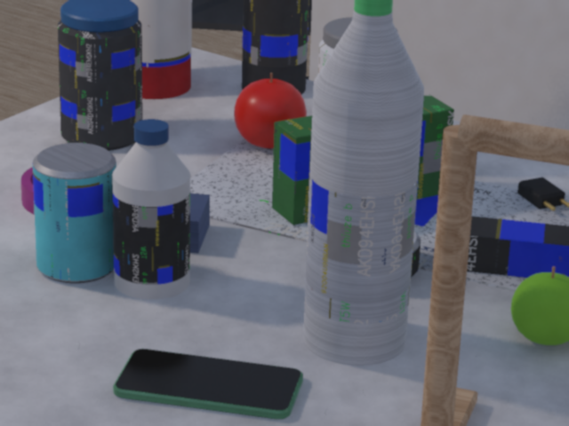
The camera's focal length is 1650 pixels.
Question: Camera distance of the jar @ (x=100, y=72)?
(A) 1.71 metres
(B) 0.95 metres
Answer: (A)

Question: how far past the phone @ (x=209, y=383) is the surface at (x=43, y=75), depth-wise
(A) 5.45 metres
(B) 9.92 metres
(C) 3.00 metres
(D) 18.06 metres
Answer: (C)

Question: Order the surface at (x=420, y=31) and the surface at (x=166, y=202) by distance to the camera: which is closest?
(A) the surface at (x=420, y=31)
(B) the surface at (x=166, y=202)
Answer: (B)

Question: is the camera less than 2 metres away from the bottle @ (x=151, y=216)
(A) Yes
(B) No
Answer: (A)

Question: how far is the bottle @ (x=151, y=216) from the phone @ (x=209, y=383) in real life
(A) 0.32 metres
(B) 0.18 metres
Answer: (B)

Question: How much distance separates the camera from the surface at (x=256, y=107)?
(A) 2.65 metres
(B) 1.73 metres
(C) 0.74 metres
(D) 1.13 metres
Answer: (B)

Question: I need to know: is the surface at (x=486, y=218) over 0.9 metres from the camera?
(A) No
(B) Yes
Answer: (B)

